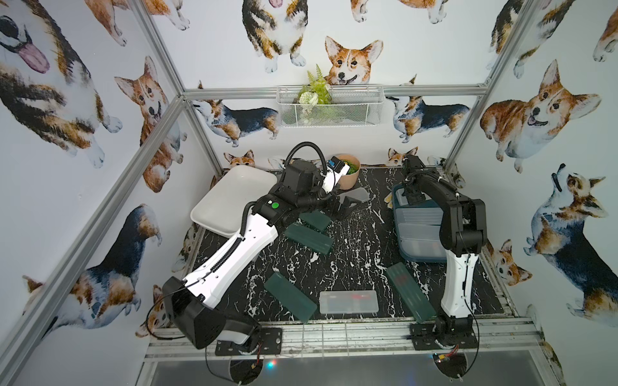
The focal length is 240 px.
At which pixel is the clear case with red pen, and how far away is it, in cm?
(359, 301), 82.4 cm
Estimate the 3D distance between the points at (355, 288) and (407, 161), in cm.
49.2
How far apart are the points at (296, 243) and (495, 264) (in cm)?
79.9
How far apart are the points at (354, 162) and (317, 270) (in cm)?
52.3
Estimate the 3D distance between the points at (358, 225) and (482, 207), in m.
0.508
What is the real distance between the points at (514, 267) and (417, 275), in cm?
34.3
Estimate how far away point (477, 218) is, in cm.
59.6
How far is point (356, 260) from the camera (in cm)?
92.9
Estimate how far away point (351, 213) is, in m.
0.639
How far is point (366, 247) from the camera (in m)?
0.961
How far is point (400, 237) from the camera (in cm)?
94.4
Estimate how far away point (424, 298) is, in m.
0.832
